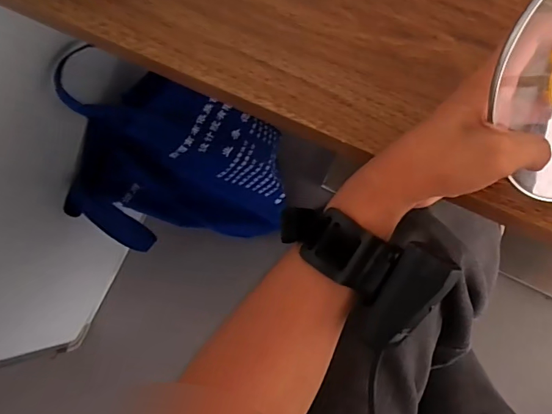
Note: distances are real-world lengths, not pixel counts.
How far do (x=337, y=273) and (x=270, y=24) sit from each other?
0.205 meters

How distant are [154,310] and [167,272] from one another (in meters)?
0.107

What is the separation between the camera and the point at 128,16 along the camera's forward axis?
0.368m

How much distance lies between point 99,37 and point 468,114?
291 mm

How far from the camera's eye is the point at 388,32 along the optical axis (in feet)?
1.068

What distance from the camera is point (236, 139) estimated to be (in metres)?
0.837

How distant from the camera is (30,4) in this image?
39.1 centimetres

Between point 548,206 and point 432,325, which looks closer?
point 548,206

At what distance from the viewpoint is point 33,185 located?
33.61 inches

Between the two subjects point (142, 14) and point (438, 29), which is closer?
point (438, 29)

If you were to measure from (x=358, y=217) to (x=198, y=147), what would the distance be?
58.1 cm

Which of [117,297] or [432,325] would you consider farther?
[117,297]

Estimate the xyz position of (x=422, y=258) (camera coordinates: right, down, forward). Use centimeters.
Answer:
(8.6, 3.0, 24.8)

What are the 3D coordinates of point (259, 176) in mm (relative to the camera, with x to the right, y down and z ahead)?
(-25, -66, 906)

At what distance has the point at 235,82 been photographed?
1.118 ft

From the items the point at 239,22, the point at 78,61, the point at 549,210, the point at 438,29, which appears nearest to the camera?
the point at 549,210

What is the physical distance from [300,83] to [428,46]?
0.104 metres

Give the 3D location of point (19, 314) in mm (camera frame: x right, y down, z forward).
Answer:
(-438, 183, 898)

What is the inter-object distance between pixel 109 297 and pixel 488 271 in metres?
0.927

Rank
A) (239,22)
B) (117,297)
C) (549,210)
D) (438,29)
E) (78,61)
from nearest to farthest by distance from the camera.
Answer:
(549,210), (438,29), (239,22), (78,61), (117,297)

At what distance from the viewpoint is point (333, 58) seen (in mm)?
327

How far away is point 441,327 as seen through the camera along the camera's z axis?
38.8cm

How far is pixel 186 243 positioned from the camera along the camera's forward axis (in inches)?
51.01
